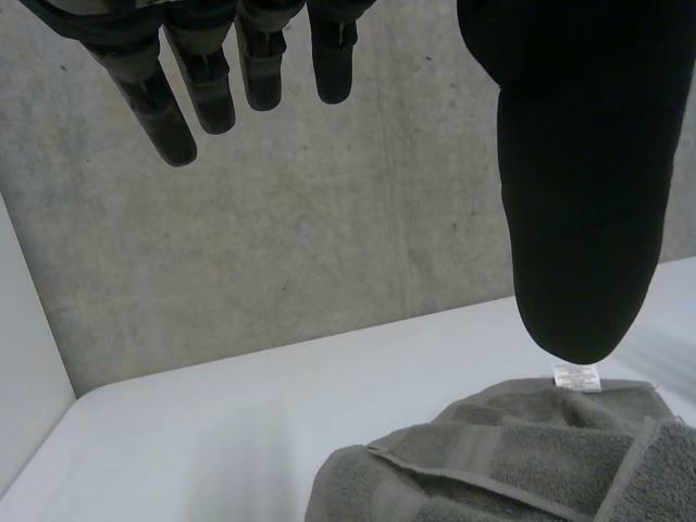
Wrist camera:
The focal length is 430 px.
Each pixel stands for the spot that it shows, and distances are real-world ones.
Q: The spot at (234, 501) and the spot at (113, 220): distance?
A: Roughly 0.44 meters.
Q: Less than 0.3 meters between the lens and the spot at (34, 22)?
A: No.
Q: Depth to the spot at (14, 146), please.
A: Roughly 0.58 meters.
